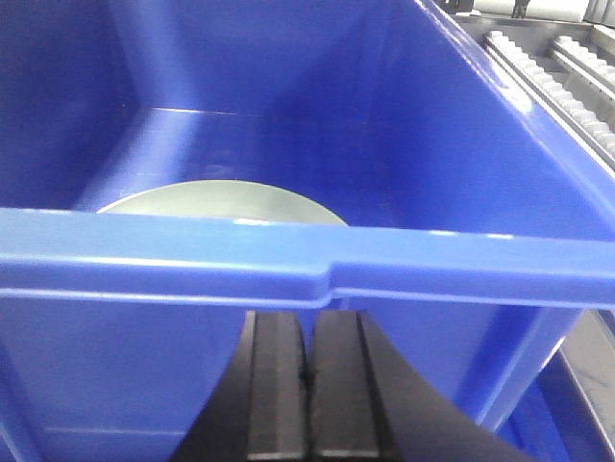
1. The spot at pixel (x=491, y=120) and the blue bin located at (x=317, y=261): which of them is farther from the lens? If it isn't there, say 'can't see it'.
The spot at pixel (x=491, y=120)
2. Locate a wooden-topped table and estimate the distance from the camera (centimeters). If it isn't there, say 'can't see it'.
can't see it
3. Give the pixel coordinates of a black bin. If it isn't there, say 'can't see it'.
can't see it
